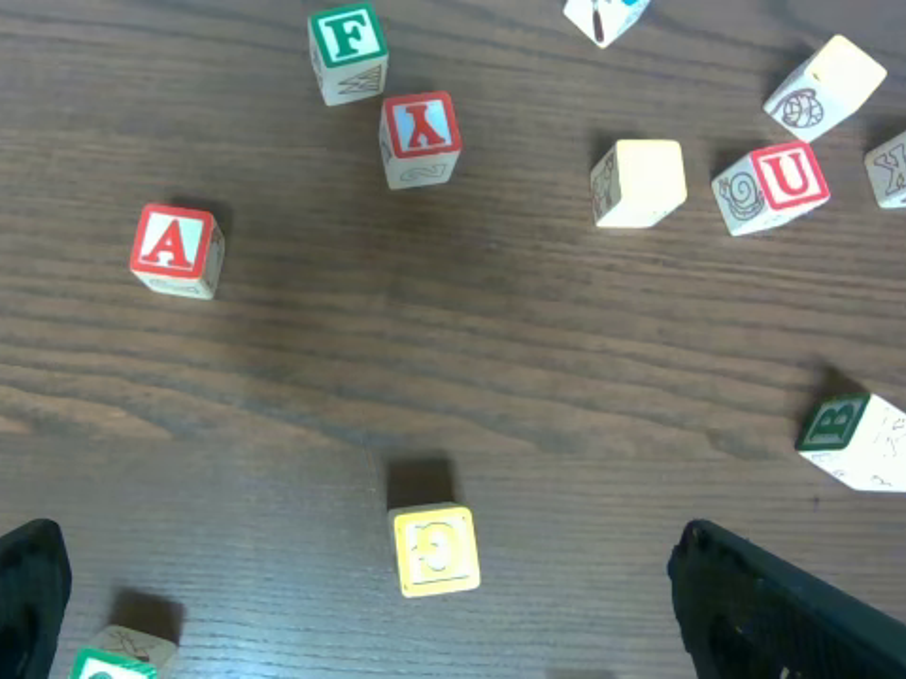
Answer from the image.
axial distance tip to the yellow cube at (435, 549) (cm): 10.2
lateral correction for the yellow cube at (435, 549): right
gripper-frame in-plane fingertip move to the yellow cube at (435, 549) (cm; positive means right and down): [2.7, 10.1]
